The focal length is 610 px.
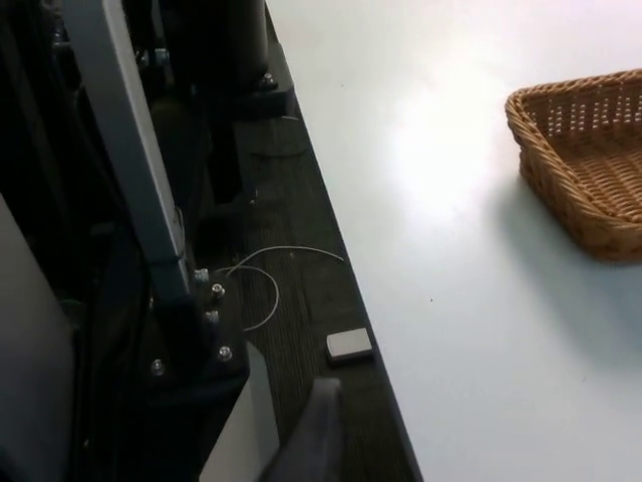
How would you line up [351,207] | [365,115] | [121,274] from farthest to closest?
[365,115]
[351,207]
[121,274]

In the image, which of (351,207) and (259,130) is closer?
(351,207)

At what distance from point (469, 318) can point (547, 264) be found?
92 millimetres

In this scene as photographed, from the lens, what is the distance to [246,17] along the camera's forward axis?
53.0 centimetres

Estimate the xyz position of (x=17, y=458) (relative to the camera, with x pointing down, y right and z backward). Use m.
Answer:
(0.108, -0.164, -0.334)

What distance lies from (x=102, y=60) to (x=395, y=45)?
0.594m

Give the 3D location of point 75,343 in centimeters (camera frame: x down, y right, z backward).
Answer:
(6.4, -18.2, -45.9)

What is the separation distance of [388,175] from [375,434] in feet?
2.383

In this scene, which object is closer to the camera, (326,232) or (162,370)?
(162,370)

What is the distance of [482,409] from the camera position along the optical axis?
0.427m

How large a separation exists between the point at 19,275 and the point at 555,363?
14.58 inches

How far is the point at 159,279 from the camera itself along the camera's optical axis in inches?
12.71

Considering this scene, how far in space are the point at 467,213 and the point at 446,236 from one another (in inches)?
1.46

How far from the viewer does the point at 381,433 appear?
1190mm

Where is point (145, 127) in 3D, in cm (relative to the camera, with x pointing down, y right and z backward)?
(-5.9, -7.8, -27.4)

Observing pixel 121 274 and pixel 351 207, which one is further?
pixel 351 207

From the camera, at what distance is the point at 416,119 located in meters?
0.661

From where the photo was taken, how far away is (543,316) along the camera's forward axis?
48.0 centimetres

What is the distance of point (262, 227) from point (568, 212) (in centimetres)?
111.4

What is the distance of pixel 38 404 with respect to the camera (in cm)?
37.1

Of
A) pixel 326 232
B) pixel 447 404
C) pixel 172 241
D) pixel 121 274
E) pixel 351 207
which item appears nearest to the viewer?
pixel 172 241

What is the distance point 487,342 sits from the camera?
0.465m

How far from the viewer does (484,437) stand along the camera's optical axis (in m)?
0.413
